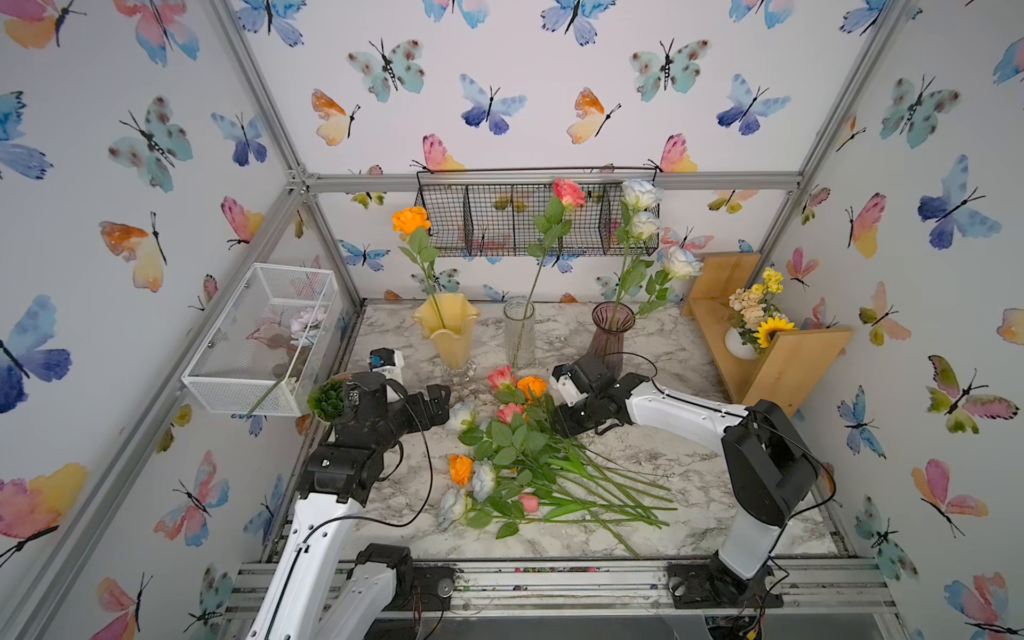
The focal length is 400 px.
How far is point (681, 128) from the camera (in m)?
0.89
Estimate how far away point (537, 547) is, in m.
0.81
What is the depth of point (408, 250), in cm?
86.0
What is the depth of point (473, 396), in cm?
102.3
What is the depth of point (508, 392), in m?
0.98
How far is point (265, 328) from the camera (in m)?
0.76
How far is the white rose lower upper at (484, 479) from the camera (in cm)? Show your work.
True size ≈ 8.8 cm
Edge pixels: (484, 457), (484, 501)
Size in pixels = 501 − 457 = 44 px
Distance from the camera = focal length × true size ÷ size in pixels = 400 × 8.8 ÷ 44 = 80.0 cm
